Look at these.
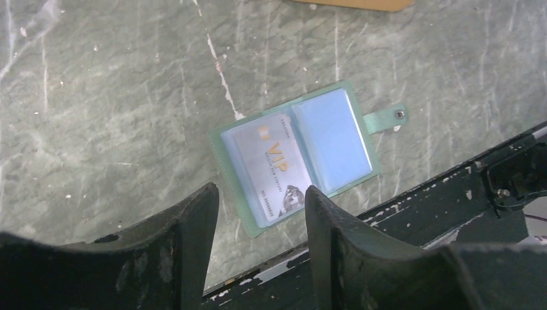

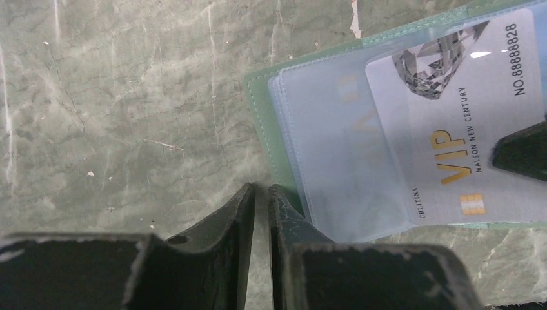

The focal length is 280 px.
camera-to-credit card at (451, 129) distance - 11.3 cm
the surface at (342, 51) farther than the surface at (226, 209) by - 2.7 cm
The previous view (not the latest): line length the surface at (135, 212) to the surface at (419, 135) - 31.1 cm
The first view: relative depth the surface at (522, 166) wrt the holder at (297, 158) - 9.2 cm
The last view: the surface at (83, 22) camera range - 13.1 cm
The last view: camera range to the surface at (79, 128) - 14.6 cm
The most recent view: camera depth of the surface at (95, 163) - 15.2 cm
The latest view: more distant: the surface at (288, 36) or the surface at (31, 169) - The surface at (31, 169)
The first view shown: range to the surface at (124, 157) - 23.0 cm
